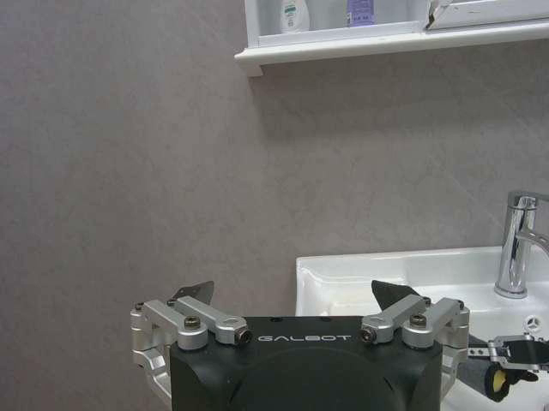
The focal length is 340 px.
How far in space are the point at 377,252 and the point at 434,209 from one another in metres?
0.141

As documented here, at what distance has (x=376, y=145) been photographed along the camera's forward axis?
0.652 m

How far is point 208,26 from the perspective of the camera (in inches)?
24.63

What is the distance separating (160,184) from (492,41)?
0.621m

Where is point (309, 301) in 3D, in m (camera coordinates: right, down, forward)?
(0.060, 0.166, 0.613)

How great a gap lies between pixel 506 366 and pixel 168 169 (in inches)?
24.88

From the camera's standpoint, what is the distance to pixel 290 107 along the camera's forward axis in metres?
0.647

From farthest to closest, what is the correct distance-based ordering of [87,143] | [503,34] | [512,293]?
[87,143] > [512,293] > [503,34]

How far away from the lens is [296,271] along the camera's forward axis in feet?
2.240

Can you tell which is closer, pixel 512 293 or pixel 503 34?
pixel 503 34

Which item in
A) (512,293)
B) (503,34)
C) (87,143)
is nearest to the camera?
(503,34)

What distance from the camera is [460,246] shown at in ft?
2.243

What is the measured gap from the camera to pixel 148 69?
649 millimetres

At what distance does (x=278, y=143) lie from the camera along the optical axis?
66.3cm

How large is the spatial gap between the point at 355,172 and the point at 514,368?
15.65 inches

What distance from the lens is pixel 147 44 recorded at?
2.098 ft

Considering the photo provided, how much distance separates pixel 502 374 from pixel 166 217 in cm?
61.8

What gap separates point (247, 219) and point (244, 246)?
0.191 feet

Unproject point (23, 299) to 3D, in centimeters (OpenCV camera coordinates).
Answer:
(-58.0, 20.4, 76.8)

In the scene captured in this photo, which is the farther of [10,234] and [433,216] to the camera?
[10,234]

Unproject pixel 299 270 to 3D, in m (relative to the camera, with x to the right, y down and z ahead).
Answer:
(0.048, 0.119, 0.675)

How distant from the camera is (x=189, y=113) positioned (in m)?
0.661

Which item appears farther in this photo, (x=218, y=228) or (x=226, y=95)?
(x=218, y=228)
